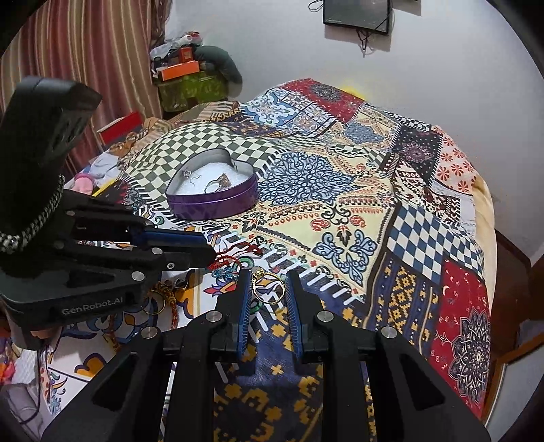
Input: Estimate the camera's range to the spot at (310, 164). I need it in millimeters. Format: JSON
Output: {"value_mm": 265}
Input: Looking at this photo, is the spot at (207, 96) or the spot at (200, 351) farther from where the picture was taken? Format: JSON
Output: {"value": "spot at (207, 96)"}
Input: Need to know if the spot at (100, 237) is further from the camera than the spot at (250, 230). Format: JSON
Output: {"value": false}
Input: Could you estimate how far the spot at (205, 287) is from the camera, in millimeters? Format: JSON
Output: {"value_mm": 140}
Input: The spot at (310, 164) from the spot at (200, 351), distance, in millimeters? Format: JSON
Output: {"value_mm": 253}
